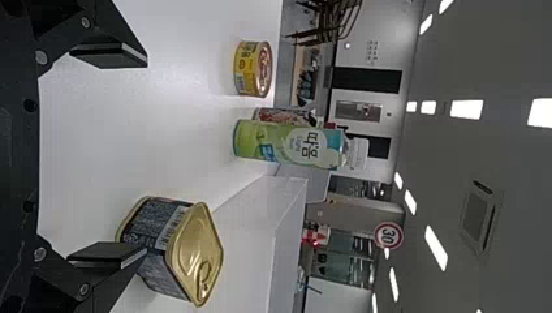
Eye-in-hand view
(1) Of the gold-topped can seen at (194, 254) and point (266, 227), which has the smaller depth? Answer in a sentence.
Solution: The gold-topped can seen at (194, 254) sits closer.
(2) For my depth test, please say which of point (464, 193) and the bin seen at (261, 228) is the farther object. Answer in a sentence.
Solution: Point (464, 193) is farther.
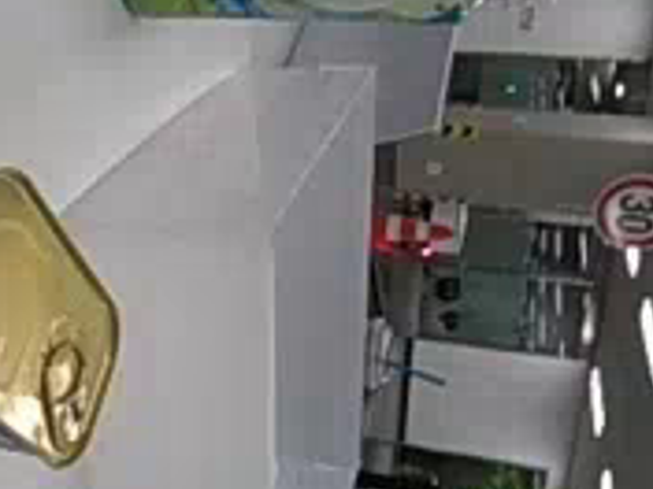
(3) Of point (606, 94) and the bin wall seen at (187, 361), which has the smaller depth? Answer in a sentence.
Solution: The bin wall seen at (187, 361) sits closer.
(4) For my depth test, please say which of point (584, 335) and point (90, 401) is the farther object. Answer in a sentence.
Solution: Point (584, 335) is farther.
